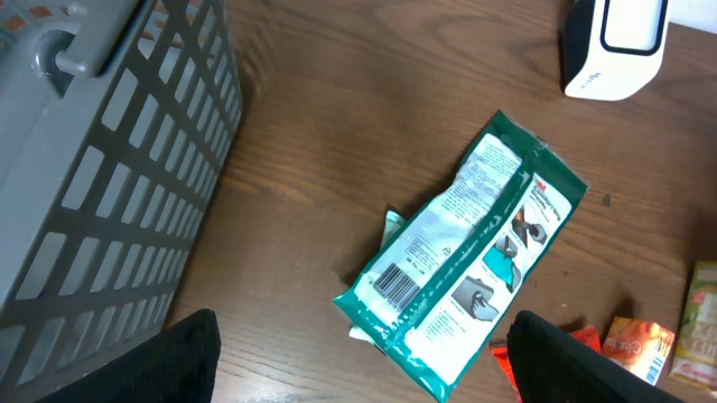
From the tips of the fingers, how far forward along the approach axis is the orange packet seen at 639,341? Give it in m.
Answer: 0.184 m
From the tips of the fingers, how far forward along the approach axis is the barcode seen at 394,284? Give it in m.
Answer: 0.199 m
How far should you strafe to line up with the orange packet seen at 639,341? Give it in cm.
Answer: right by 27.0 cm
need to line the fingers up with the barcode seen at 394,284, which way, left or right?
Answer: right
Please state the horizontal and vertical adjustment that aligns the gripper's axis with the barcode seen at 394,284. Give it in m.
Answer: right by 0.031 m, down by 0.146 m
